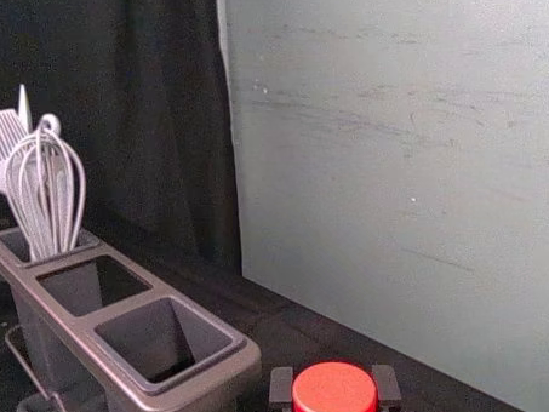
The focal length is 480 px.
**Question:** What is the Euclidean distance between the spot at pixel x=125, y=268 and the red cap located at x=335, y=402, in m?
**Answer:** The distance is about 0.195 m.

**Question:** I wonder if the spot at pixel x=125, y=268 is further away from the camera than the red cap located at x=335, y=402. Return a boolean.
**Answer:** True

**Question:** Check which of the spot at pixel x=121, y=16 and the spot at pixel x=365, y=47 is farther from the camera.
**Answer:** That's the spot at pixel x=121, y=16.

